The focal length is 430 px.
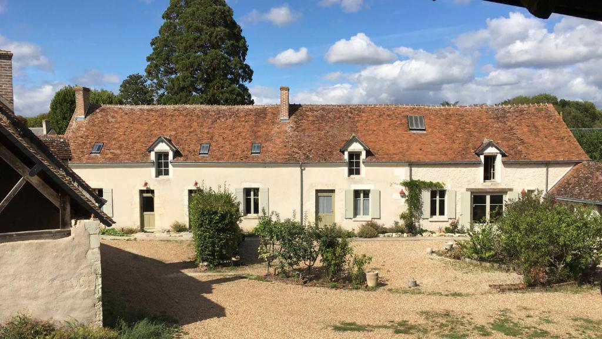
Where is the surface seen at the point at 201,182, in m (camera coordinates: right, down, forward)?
(-4.52, 0.60, 19.50)

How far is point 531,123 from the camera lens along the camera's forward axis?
2145 cm

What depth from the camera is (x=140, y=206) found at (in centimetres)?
1964

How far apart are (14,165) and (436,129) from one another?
59.7ft

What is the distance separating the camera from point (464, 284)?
12.1m

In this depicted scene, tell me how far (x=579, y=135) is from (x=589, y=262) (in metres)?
18.3

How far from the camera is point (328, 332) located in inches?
336

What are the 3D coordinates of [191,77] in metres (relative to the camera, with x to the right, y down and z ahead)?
(-7.45, -6.21, 29.02)

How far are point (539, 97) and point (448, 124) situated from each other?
51.2 meters

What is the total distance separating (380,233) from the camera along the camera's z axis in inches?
750

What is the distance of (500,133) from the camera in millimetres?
20781

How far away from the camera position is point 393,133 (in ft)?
68.2

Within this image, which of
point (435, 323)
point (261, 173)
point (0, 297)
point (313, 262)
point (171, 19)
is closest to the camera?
point (0, 297)

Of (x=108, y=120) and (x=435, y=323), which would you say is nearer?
(x=435, y=323)

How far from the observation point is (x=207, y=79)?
97.9ft

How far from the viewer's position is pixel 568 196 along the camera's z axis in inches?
720

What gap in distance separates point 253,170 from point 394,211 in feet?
21.9

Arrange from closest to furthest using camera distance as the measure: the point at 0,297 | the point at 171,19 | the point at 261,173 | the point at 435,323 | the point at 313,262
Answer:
the point at 0,297
the point at 435,323
the point at 313,262
the point at 261,173
the point at 171,19

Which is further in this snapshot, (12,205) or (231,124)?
(231,124)

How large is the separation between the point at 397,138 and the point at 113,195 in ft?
44.6

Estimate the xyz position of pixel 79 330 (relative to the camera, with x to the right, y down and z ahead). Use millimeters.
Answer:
(-3920, 2840, 7543)

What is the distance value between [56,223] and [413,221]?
590 inches

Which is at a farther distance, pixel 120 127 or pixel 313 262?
pixel 120 127
